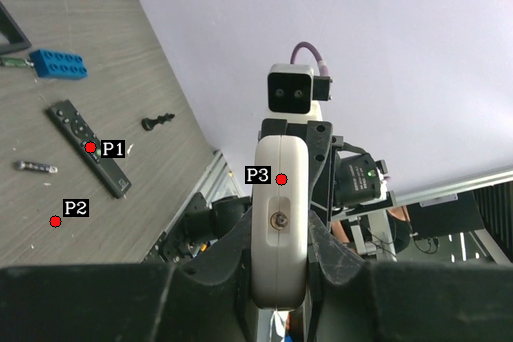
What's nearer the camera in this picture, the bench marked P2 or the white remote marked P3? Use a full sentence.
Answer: Weighing the bench marked P2 against the white remote marked P3 for camera distance, the nearer is the white remote.
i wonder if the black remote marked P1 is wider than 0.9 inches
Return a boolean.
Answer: True
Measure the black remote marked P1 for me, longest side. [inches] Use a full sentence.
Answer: The longest visible dimension of the black remote marked P1 is 6.1 inches.
